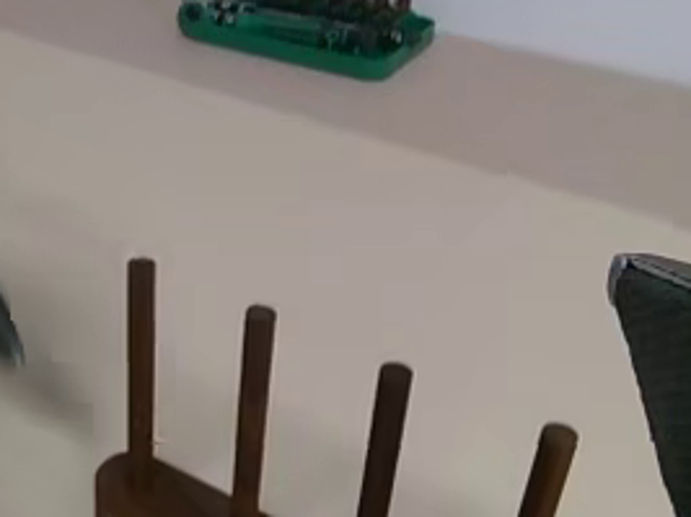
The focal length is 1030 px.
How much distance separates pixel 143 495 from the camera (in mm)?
310

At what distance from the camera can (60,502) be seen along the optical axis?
323mm

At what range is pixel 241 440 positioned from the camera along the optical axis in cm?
29.1

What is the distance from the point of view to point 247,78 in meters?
0.657

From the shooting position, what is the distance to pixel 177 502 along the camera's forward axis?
311 mm

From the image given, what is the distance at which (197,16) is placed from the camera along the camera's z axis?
2.316ft

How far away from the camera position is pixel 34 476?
32.8 centimetres
